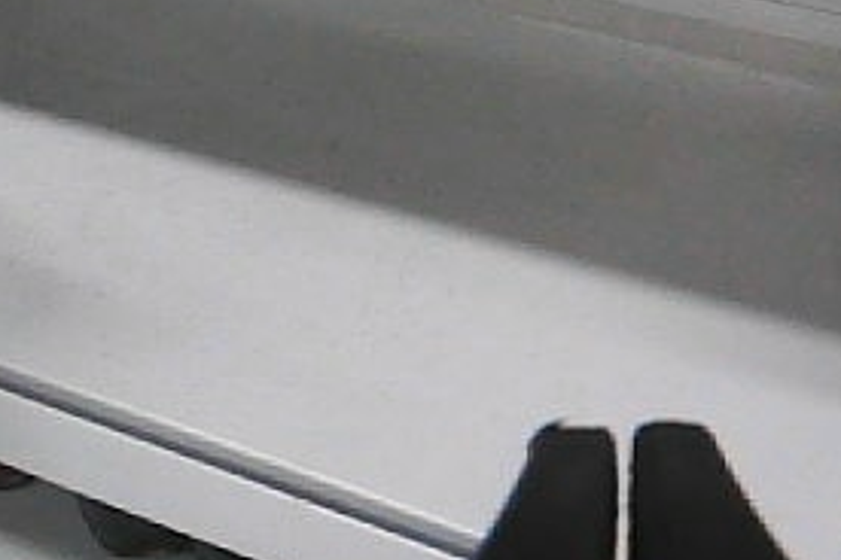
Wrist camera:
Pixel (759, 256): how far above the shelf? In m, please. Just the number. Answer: 0.000
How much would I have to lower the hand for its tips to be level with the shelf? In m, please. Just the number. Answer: 0.264
